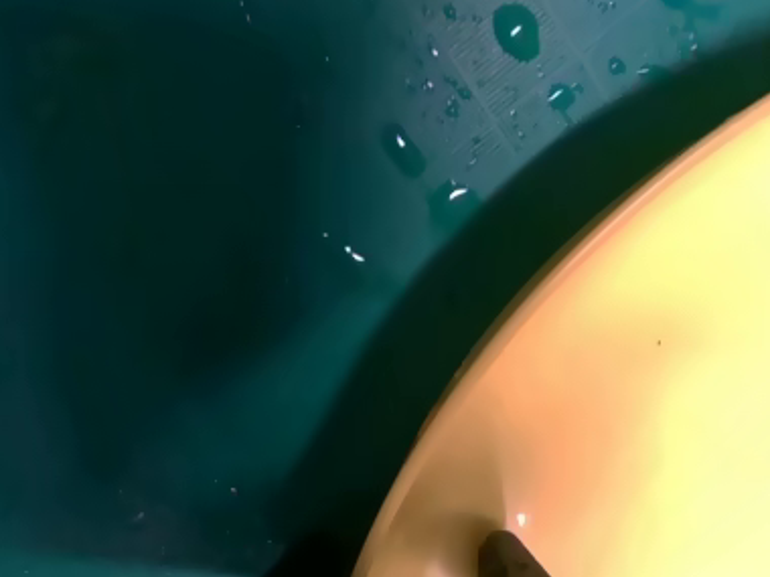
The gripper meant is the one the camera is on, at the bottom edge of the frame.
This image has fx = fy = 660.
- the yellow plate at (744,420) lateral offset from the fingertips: 0.053 meters right
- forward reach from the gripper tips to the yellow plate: 0.014 meters
